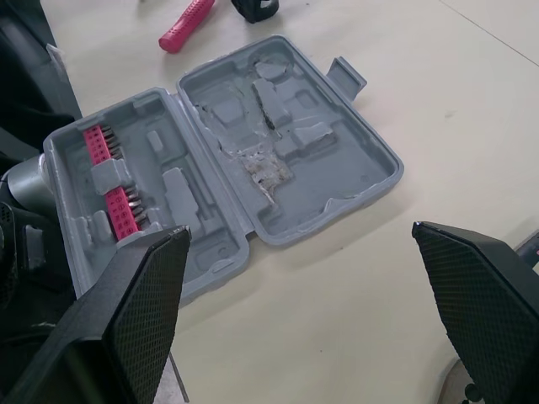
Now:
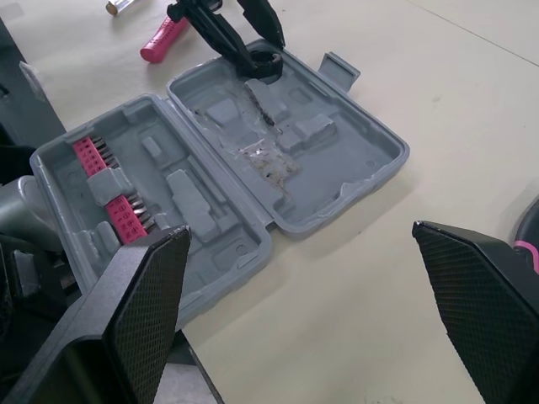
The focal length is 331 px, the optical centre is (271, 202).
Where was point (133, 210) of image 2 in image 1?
[128, 203]
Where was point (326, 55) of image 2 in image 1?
[335, 59]
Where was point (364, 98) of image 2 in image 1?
[369, 109]
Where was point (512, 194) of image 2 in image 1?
[509, 226]
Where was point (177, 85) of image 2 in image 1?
[187, 80]
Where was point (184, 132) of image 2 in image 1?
[186, 129]
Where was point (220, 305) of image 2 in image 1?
[195, 302]
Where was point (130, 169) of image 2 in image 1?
[133, 161]
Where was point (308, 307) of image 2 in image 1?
[277, 317]
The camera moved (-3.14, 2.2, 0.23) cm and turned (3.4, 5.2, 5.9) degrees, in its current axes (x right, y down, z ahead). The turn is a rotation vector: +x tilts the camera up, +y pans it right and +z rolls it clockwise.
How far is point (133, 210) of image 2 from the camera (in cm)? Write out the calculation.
In image 1: (128, 203)
Lens distortion: small
Without the rotation = (128, 203) rotated by (-3.4, -5.2, -5.9) degrees = (92, 240)
Parallax in x = 92 - 133 = -41 px
Pixels from centre = 92 - 271 = -179 px
Depth = (focal length * move right - pixels from centre * move ahead) / parallax = (331 * (-3.14) - (-179) * 0.23) / (-41) = (-1039.34 - (-41.17)) / (-41) = -998.17 / (-41) = 24.3 cm
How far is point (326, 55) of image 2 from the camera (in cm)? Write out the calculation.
In image 1: (335, 59)
Lens distortion: small
Without the rotation = (335, 59) rotated by (-3.4, -5.2, -5.9) degrees = (290, 79)
Parallax in x = 290 - 326 = -36 px
Pixels from centre = 290 - 271 = 19 px
Depth = (focal length * move right - pixels from centre * move ahead) / parallax = (331 * (-3.14) - 19 * 0.23) / (-36) = (-1039.34 - 4.37) / (-36) = -1043.71 / (-36) = 29.0 cm
